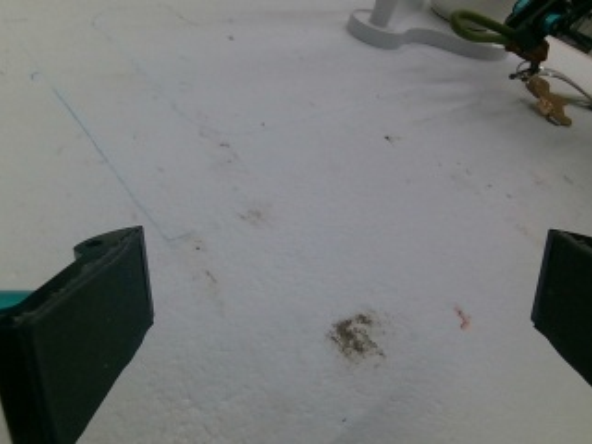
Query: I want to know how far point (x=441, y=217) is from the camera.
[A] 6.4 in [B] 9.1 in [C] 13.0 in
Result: [B]
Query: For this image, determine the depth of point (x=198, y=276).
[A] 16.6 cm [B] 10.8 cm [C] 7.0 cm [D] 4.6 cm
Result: [A]
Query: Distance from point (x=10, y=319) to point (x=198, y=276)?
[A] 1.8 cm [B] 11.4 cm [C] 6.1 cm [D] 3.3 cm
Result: [B]
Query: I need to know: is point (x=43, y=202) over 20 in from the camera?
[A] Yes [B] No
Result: [B]
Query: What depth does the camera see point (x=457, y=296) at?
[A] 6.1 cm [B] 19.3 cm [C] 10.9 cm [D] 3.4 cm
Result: [B]
